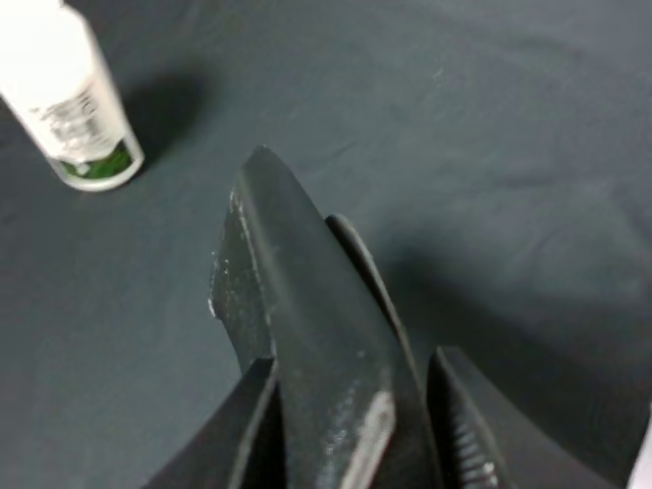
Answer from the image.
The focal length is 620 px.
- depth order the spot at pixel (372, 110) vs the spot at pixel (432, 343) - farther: the spot at pixel (372, 110)
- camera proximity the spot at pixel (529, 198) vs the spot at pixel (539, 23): the spot at pixel (529, 198)
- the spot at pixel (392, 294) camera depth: 38.5 cm
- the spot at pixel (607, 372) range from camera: 36.6 cm
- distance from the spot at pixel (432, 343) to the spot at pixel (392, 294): 3.8 cm
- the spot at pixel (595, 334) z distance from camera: 37.6 cm
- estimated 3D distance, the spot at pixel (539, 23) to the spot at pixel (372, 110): 15.6 cm
